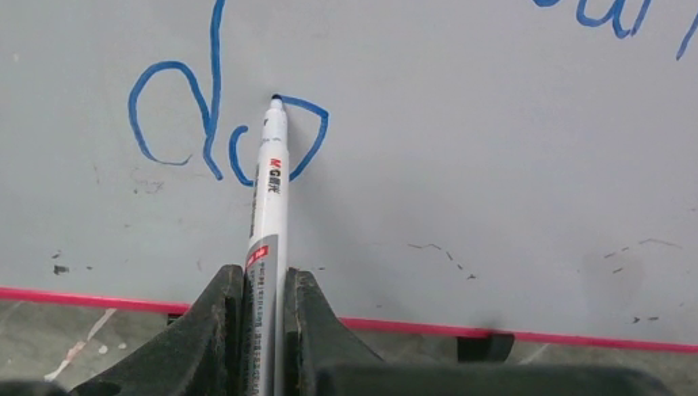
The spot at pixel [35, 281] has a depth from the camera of 23.1cm.
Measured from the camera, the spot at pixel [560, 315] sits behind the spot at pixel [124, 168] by 10.1cm.
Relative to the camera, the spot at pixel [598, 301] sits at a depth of 30.9cm.
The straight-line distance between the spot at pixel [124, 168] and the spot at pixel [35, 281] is 6.9cm.
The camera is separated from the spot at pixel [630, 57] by 22.4cm.
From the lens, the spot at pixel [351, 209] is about 24.3cm away.
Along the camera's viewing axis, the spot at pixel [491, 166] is 24.3cm out.
